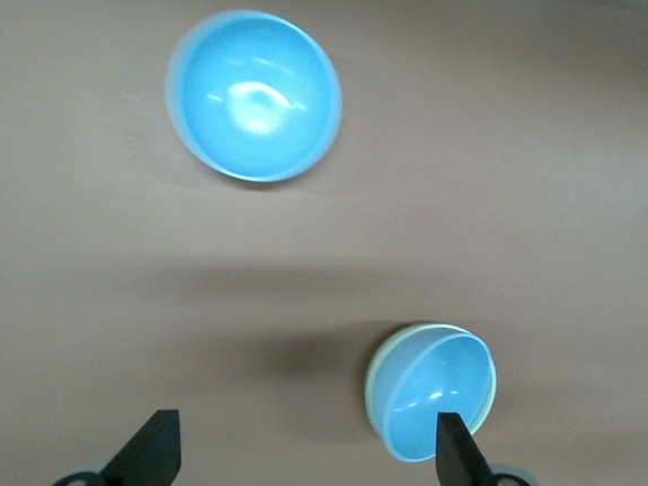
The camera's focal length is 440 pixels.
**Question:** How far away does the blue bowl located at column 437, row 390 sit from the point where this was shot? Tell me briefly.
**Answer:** Close to 449 mm.

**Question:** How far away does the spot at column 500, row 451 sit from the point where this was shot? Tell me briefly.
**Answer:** Close to 497 mm.

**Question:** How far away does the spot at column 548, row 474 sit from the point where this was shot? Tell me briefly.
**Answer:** Close to 513 mm.

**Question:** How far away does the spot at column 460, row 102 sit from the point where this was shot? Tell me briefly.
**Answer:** Close to 443 mm.

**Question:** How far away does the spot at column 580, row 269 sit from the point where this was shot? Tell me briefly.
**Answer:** Close to 490 mm.

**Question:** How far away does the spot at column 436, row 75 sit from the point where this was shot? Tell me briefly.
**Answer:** Close to 436 mm.

